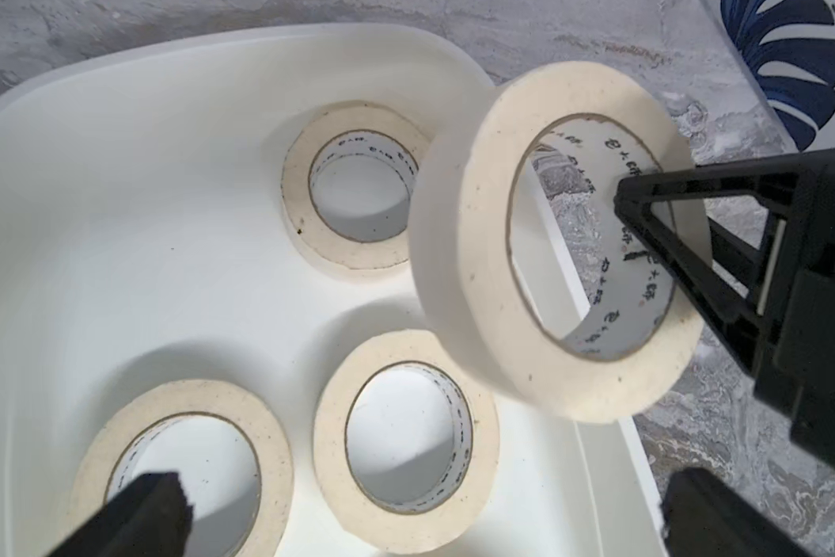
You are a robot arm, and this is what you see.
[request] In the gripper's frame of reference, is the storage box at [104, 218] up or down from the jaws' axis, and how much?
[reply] Down: 0.085 m
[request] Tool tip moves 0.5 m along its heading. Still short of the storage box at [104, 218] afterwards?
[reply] No
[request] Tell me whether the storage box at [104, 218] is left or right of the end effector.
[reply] Left
